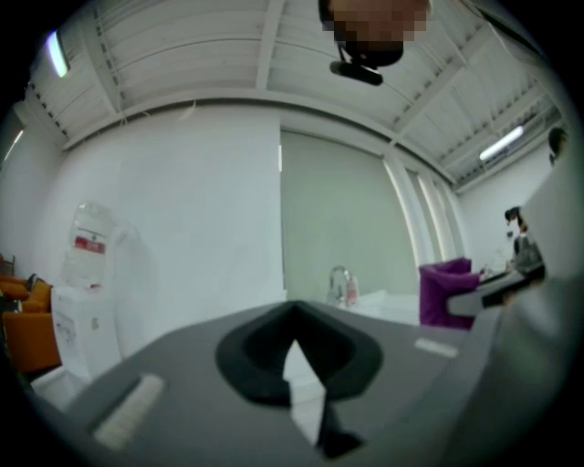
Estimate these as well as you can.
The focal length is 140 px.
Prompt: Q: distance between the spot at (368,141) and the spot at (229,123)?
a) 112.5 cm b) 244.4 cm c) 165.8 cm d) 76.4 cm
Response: c

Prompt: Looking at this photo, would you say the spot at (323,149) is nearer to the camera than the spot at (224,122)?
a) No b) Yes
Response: a

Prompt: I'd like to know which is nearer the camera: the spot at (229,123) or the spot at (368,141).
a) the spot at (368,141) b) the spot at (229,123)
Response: b

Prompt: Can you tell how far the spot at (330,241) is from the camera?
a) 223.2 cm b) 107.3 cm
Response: b

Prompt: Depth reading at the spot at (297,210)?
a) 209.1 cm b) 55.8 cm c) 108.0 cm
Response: c

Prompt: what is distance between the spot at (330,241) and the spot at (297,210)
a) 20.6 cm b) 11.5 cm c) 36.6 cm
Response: c

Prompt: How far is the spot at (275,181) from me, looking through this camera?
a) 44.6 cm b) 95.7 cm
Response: b

